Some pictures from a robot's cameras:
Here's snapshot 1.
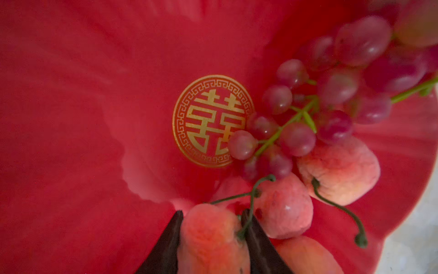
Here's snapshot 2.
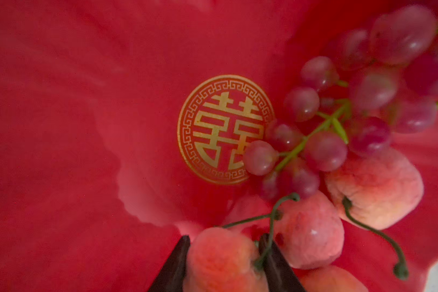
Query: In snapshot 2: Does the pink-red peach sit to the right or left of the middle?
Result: Right
